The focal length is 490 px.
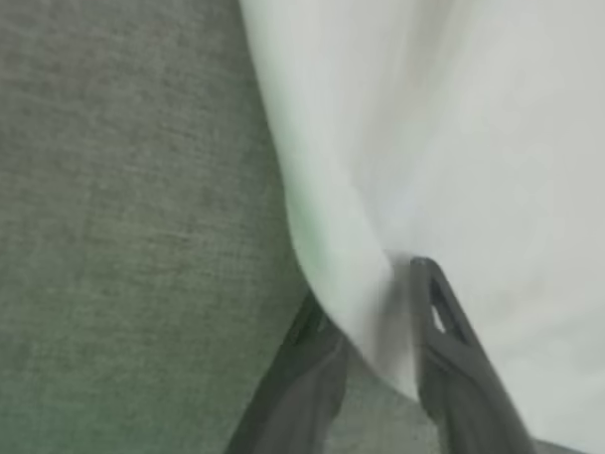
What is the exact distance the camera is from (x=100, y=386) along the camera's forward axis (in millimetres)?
96

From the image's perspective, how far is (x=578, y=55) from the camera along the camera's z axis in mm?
112

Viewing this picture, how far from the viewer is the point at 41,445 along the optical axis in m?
0.095

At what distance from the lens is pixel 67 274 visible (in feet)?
0.300

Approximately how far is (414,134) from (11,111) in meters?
0.077

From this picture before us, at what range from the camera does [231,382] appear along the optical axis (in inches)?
4.02

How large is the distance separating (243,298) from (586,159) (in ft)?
0.301

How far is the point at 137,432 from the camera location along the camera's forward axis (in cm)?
9.9

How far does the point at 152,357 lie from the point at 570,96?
114 millimetres

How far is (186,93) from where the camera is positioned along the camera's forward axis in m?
0.092

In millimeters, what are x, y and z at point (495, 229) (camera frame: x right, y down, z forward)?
(45, 1, 110)

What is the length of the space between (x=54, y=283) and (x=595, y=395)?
0.166 meters

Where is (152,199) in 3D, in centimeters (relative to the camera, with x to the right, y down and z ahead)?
(-2.7, -0.5, 9.4)

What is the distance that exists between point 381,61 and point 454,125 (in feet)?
0.076

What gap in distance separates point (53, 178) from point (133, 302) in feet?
0.086

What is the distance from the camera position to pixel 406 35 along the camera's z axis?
0.102 m

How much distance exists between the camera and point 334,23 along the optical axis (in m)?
0.093

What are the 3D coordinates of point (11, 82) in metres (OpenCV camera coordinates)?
(-0.047, -0.024, 0.085)

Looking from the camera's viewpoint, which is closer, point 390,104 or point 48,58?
point 48,58
